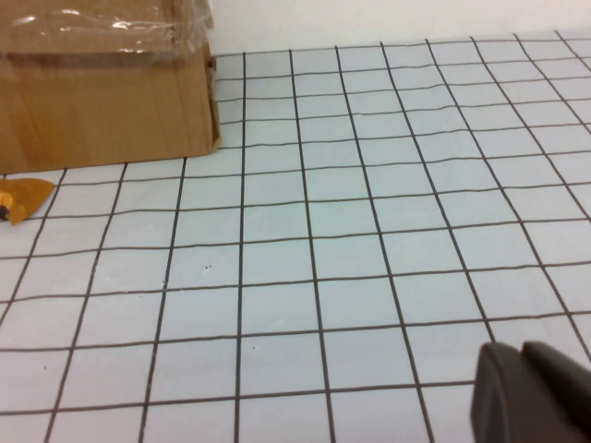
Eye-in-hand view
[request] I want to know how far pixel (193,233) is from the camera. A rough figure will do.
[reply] 40cm or so.
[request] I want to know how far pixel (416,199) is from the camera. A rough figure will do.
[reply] 43cm or so.
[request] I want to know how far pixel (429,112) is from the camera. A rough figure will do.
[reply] 52cm or so.
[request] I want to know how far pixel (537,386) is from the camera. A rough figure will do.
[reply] 9cm or so.
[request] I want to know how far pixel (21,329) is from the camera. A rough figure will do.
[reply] 34cm or so.
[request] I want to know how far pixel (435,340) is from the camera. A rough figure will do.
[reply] 33cm or so.
